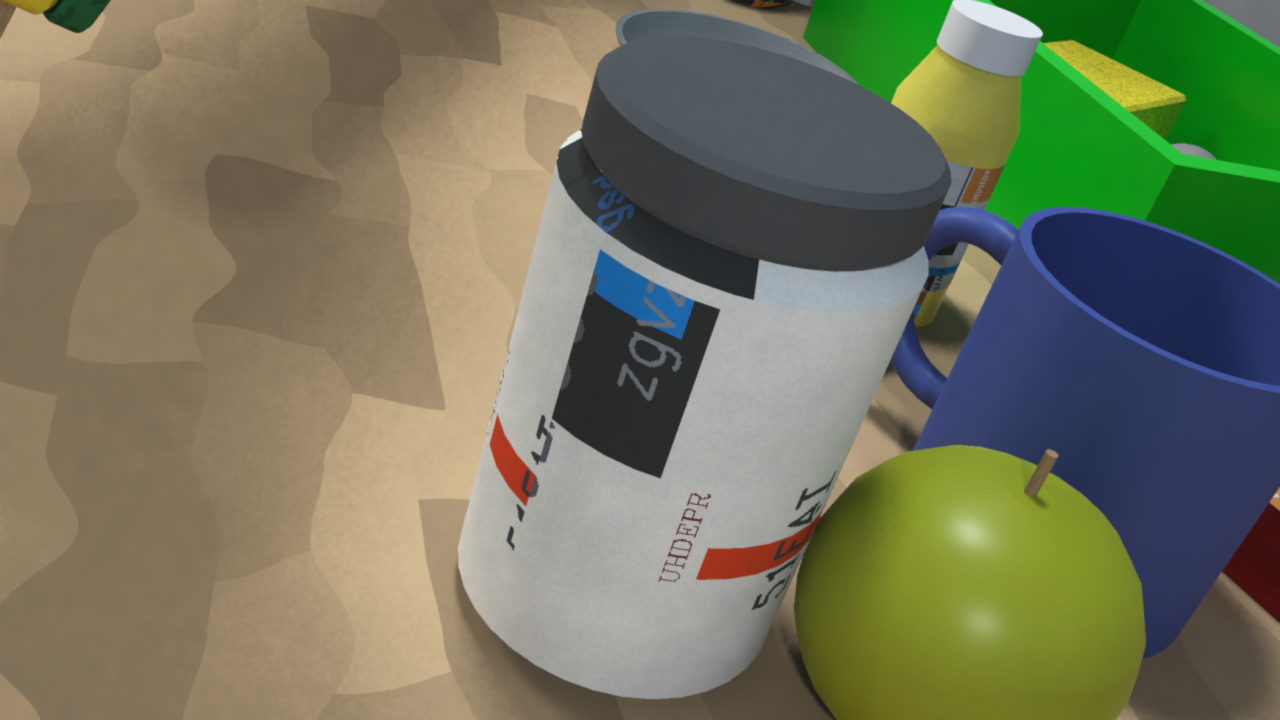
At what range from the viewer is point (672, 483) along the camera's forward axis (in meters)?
0.230

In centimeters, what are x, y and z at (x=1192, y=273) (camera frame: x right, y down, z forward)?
(14.9, -2.3, 34.5)

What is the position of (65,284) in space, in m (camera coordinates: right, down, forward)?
(-0.150, -0.020, 0.335)

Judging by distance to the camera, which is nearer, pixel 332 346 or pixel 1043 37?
pixel 332 346

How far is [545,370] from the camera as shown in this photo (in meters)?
0.235

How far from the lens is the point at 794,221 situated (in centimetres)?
20.5

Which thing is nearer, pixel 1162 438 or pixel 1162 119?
pixel 1162 438

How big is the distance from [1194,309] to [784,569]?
0.161m

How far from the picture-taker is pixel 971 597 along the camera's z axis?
0.235 metres

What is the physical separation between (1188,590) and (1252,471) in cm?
3.9

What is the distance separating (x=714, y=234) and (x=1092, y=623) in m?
0.104

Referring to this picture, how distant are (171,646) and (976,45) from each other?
0.950ft

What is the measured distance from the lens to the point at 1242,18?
3.258 metres

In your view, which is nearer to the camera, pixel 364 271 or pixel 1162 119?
pixel 364 271

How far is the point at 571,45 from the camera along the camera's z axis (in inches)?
23.28

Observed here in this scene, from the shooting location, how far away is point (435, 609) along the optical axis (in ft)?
0.899

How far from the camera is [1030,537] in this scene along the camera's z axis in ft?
0.792

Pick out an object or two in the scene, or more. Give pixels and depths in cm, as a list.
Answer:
- mug (1118, 390): 28.4 cm
